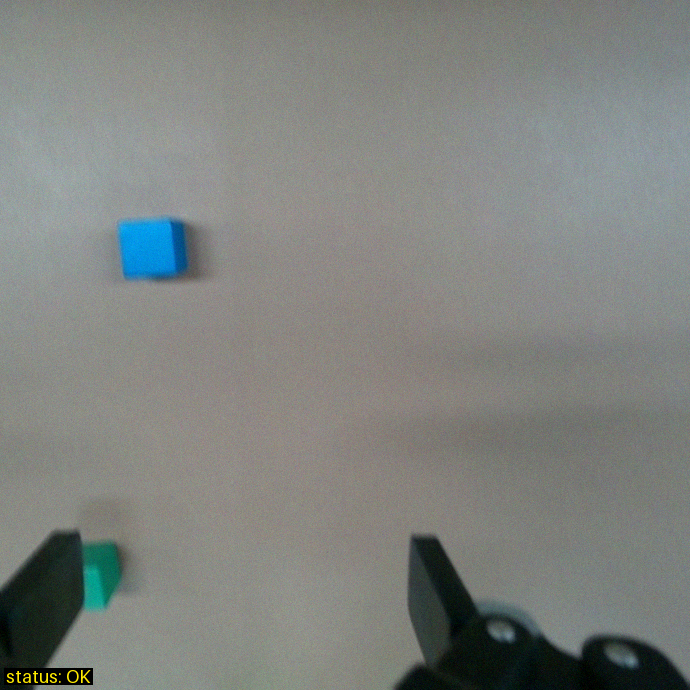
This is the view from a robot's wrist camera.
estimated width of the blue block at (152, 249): 6.1 cm.
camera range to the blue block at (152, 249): 49.0 cm.
